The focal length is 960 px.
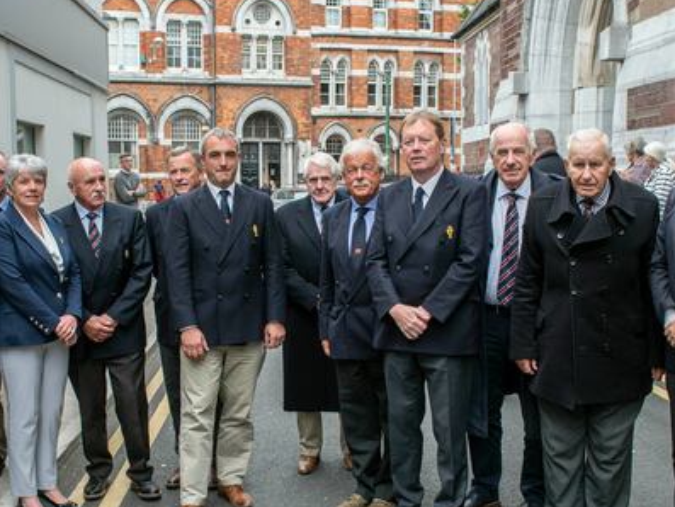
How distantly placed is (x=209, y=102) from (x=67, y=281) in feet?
155

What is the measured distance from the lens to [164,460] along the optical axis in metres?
6.59

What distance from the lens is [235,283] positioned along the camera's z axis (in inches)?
215

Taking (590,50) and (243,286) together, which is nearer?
(243,286)

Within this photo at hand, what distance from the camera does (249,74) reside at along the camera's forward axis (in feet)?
171

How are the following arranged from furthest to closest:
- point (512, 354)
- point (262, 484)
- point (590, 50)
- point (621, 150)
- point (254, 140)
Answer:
point (254, 140) > point (590, 50) > point (621, 150) > point (262, 484) > point (512, 354)

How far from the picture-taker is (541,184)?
5268mm

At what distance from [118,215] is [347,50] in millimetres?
53281

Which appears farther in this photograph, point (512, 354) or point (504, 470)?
point (504, 470)

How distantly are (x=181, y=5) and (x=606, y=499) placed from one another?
163 feet

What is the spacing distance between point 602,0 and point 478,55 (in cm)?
854

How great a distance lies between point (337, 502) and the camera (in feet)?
18.4

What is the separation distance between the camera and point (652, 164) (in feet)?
31.1

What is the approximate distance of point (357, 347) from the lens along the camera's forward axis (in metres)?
5.21

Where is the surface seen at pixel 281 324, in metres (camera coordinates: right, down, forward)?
(-0.33, 0.41, 5.56)

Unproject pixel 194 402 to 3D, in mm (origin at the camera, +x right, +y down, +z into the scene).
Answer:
(-821, 854, 5463)

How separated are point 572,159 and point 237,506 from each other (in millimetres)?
2703

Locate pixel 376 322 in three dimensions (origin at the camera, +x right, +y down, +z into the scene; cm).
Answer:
(20, 36, 507)

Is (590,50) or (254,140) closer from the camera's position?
(590,50)

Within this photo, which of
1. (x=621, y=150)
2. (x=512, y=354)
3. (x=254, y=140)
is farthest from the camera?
(x=254, y=140)

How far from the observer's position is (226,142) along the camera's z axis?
214 inches

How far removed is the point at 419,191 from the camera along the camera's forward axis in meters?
5.05

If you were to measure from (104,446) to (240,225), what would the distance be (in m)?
1.60
